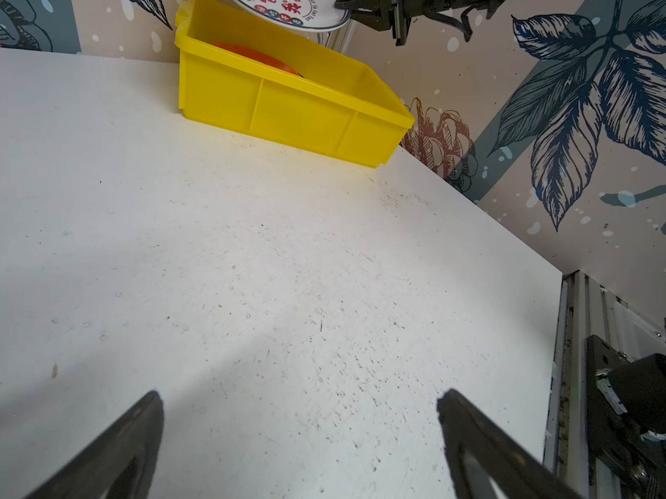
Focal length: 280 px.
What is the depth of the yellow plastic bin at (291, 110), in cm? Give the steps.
Real size ≈ 35.2 cm
Edge pixels: (179, 52), (411, 114)
Size in pixels = √((411 - 179)² + (114 - 52)²) = 240 px
Distance = focal length × real size / size in pixels = 280 × 35.2 / 240 = 41.1 cm
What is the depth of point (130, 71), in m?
0.433
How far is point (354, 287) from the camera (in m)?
0.306
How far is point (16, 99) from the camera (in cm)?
30.4
